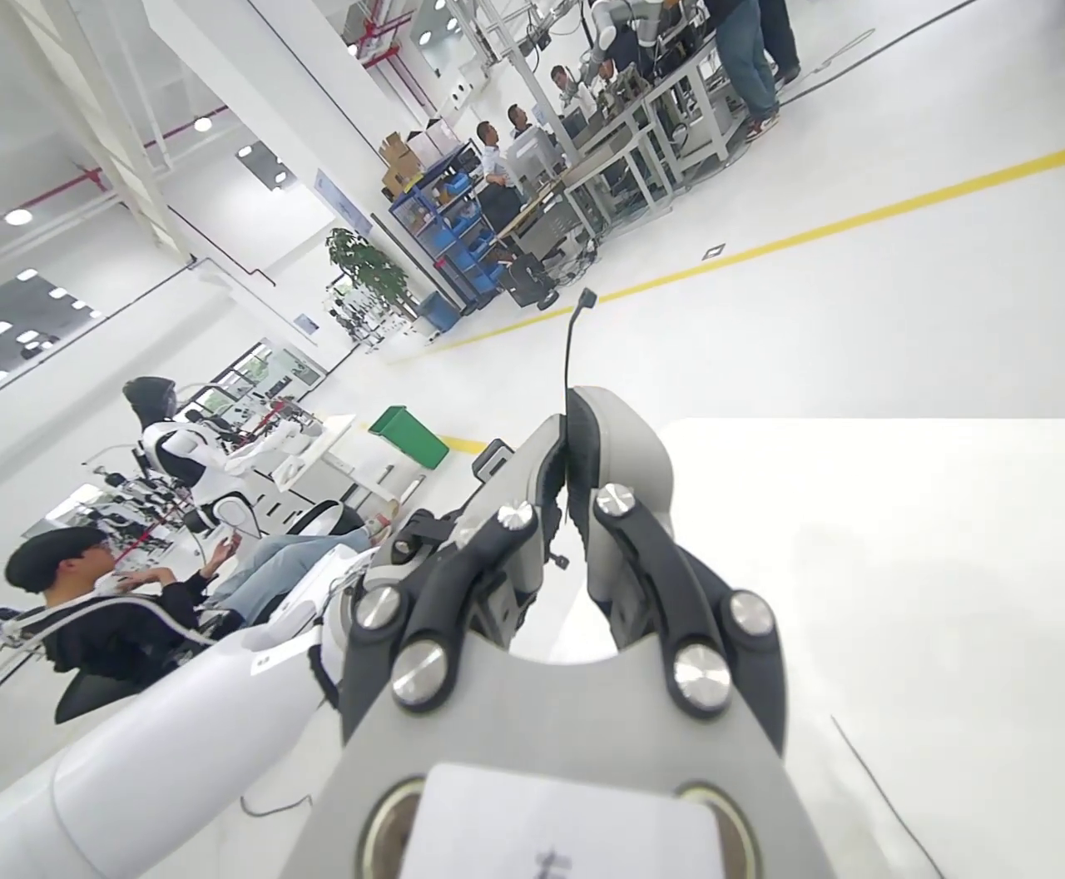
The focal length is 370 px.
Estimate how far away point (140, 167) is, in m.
4.686
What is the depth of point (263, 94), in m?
3.770
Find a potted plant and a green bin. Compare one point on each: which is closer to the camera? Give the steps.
Potted plant: pixel (353, 255), depth ≈ 475.9 cm
Green bin: pixel (397, 425), depth ≈ 238.4 cm
Depths: 238.4 < 475.9
Answer: green bin
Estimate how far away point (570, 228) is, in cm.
399.1
